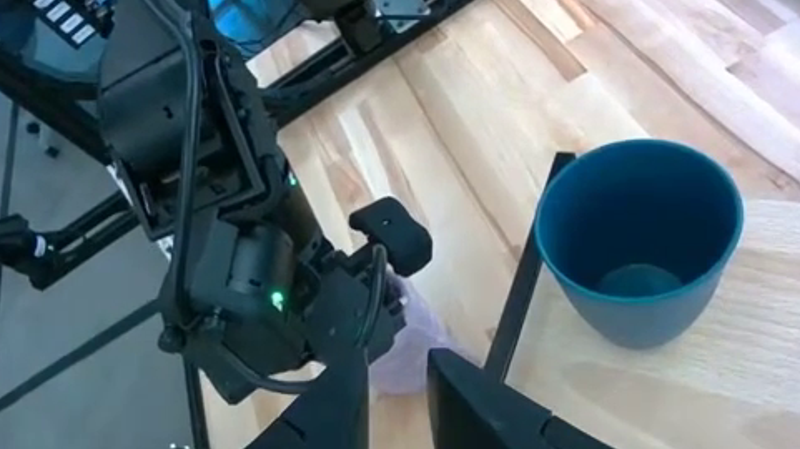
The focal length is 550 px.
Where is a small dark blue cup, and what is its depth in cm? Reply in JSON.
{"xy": [639, 207], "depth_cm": 27.0}
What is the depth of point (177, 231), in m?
0.25
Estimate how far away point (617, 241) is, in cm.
29.6
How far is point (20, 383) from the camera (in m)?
2.14
